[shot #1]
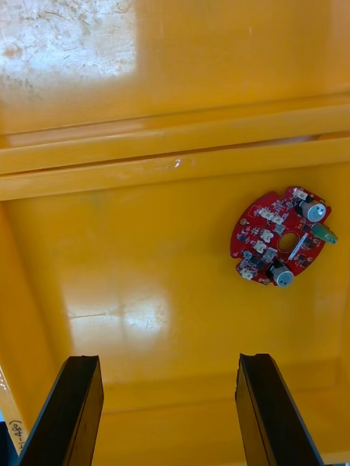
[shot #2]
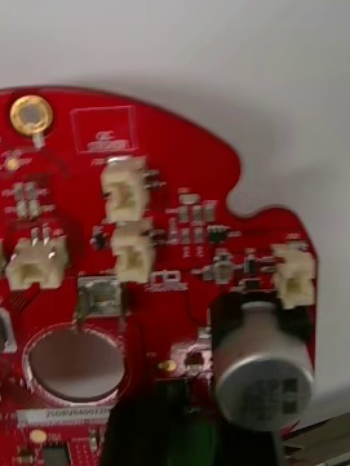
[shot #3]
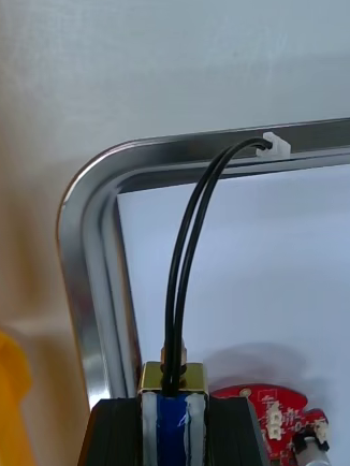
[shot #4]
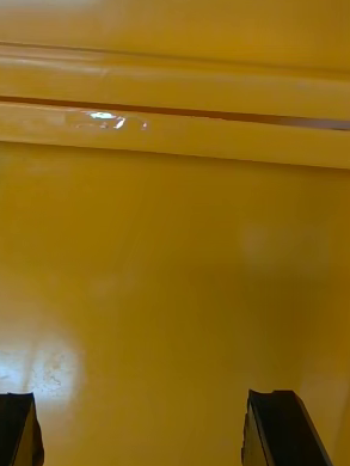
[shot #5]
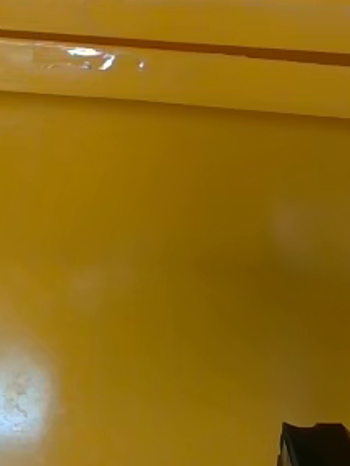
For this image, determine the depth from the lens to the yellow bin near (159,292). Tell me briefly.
Maybe 10.7 in.
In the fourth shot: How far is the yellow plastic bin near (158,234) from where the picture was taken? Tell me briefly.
Roughly 10.2 in.
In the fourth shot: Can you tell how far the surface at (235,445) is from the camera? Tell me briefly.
It's about 12.4 in away.
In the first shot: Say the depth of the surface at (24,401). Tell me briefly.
About 10.3 in.
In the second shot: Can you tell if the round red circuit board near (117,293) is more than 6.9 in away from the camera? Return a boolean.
False
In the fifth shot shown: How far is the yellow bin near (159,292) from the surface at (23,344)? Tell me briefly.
Around 2.4 in, point to point.
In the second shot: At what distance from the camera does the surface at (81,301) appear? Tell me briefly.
Close to 3.9 in.
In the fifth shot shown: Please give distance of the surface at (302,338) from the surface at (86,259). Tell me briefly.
About 4.0 in, straight-line.
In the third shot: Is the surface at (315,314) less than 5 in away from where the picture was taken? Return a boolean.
False
